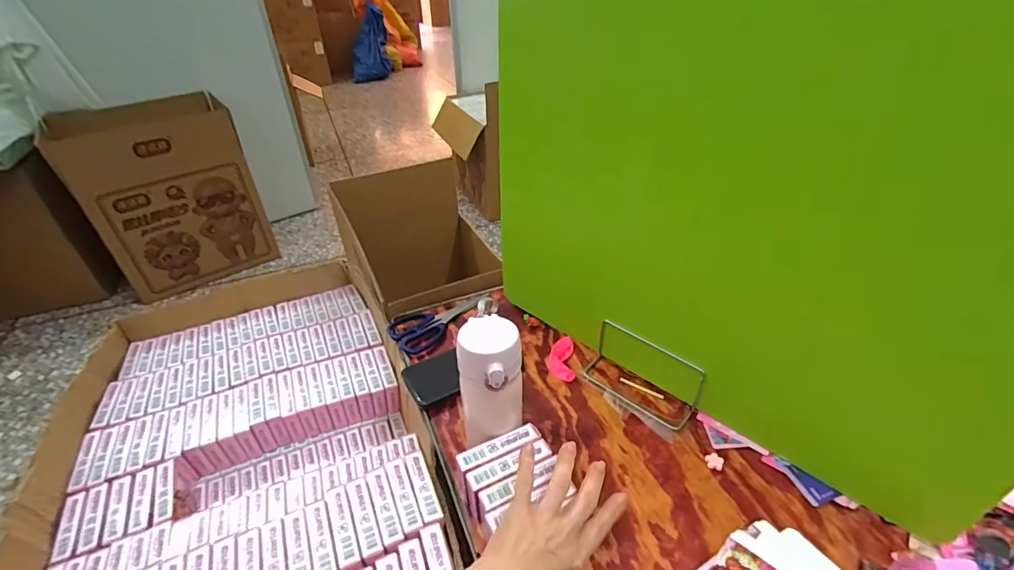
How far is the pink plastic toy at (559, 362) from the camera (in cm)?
69.1
